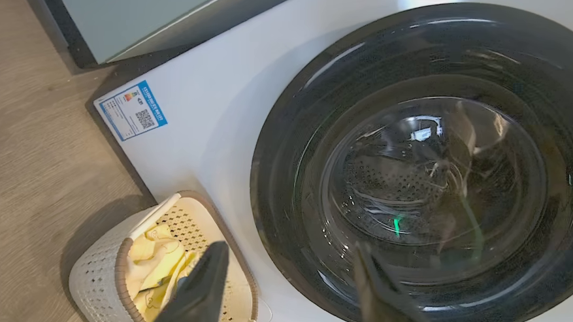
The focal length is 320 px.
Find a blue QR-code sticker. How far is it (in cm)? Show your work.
Pixel: (132, 109)
Edge pixels: (121, 90), (142, 132)
Span in pixels = sqrt((142 - 121)^2 + (132 - 90)^2) = 47 px
Actual span: about 7.0 cm
Distance = focal length * actual span / span in pixels = 320 * 7.0 / 47 = 47.7 cm
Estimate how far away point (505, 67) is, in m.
0.326
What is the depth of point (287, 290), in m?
0.639
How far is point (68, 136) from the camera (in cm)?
50.9
